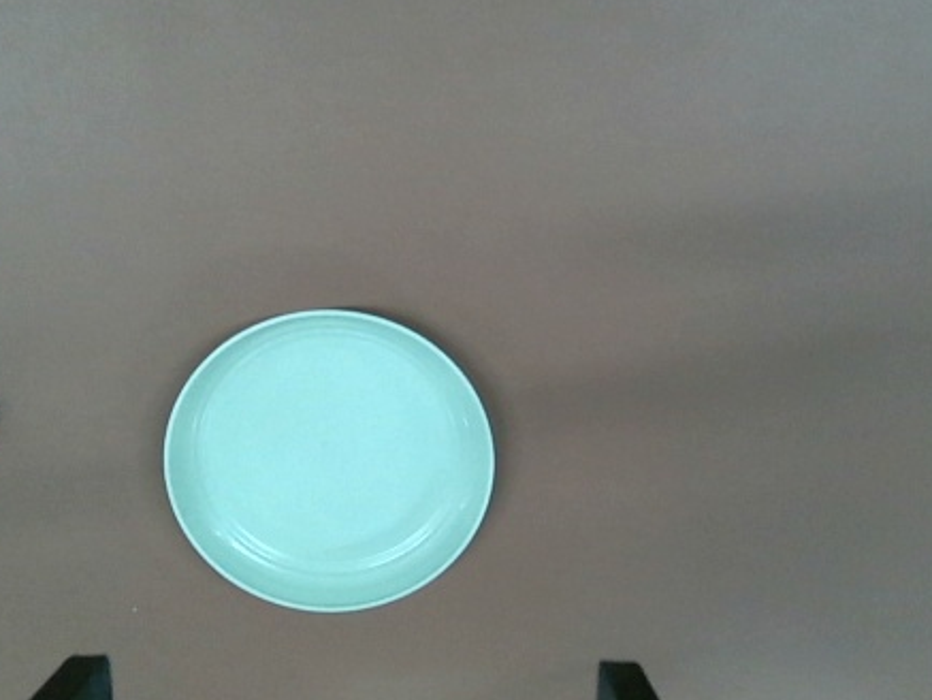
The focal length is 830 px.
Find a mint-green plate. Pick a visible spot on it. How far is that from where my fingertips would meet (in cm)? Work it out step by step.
Where the fingertips would meet: at (362, 679), depth ≈ 16.4 cm
Mint-green plate: at (329, 440), depth ≈ 51.6 cm
Forward = object depth − fingertip depth = 51.6 − 16.4 = 35.2 cm
Right of the fingertips ≈ -4.4 cm
Down from the fingertips ≈ -2.1 cm
Straight-line distance = √(forward² + right² + down²) = √(35.2² + (-4.4)² + (-2.1)²) = 35.5 cm
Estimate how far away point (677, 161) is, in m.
0.475
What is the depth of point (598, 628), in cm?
57.0
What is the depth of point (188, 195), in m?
0.470
